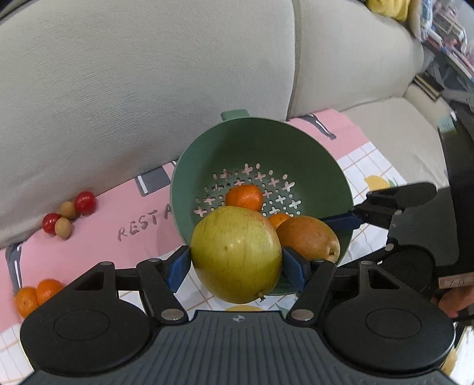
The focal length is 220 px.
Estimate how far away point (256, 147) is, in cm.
26.6
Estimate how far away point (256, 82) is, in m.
0.293
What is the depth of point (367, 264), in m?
0.088
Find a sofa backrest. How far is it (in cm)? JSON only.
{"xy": [356, 56], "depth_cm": 36.3}
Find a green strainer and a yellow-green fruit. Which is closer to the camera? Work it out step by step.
Green strainer: pixel (298, 177), depth ~ 27.6 cm
Yellow-green fruit: pixel (236, 249), depth ~ 11.5 cm
Comparison: 11.5 < 27.6
Answer: yellow-green fruit
